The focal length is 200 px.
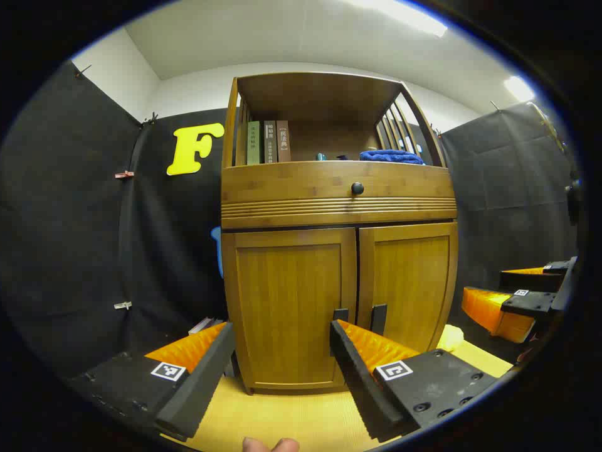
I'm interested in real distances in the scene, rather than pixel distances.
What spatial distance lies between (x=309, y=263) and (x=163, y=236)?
74.1 centimetres

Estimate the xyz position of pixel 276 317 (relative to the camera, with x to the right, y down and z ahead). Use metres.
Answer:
(-0.049, 0.223, 0.386)

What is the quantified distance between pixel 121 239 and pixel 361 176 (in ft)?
3.381

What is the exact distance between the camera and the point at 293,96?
617 millimetres

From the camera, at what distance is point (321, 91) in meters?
0.587

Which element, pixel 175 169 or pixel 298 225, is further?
pixel 175 169

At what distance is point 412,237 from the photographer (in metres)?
0.398

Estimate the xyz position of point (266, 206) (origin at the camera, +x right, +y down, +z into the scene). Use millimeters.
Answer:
(-68, -45, 394)

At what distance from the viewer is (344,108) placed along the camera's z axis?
0.707 metres

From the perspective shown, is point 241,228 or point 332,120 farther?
point 332,120

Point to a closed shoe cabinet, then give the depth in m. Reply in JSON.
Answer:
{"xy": [336, 251], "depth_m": 0.399}

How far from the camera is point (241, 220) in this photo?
389mm

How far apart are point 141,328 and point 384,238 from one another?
1.138 meters

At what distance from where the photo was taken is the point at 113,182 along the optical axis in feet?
2.055

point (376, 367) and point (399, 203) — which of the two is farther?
point (399, 203)

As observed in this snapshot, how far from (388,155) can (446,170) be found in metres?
0.173

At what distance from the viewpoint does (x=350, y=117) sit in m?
0.781

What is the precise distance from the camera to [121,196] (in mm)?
684

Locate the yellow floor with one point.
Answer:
(283,417)
